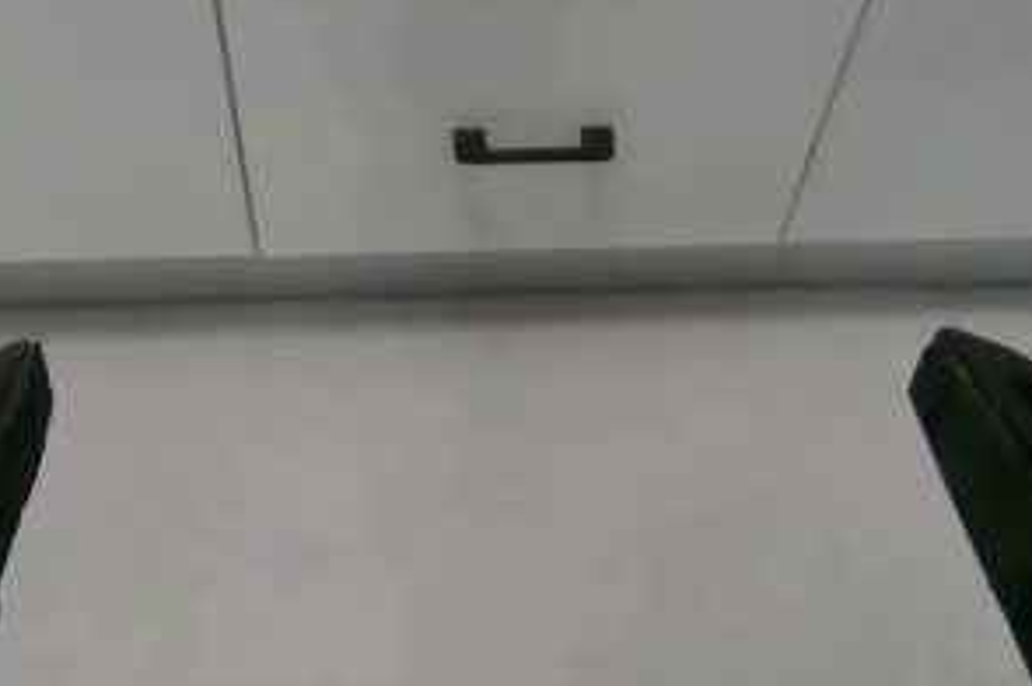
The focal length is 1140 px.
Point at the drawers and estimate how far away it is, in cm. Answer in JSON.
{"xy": [341, 117], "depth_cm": 66.6}
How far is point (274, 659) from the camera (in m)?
0.69
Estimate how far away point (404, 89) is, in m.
0.65
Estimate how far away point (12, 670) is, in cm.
68.4
